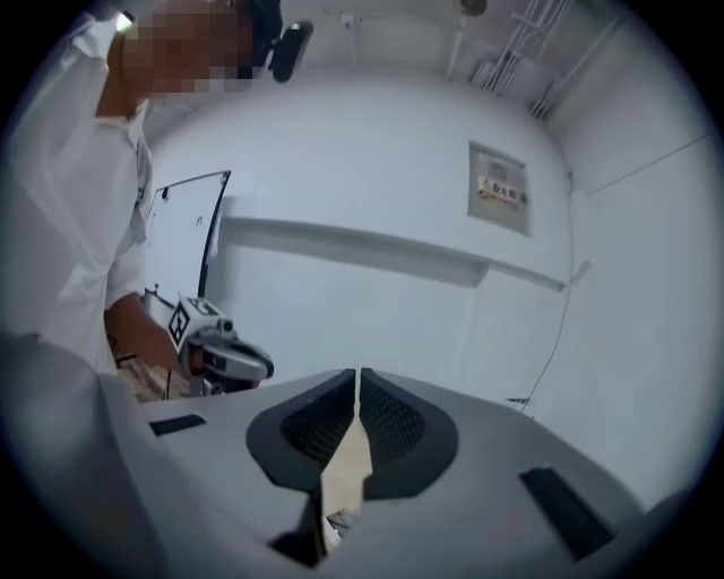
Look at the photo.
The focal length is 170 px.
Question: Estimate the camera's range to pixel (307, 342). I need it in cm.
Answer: 102.3 centimetres

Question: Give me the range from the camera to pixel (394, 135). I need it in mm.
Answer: 828 millimetres

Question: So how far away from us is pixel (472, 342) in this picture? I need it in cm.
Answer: 86.6 centimetres

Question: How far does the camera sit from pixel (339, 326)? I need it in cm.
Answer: 100.7 centimetres

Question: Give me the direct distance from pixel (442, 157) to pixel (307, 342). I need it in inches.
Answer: 54.5 inches

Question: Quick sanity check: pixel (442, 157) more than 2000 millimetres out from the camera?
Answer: no

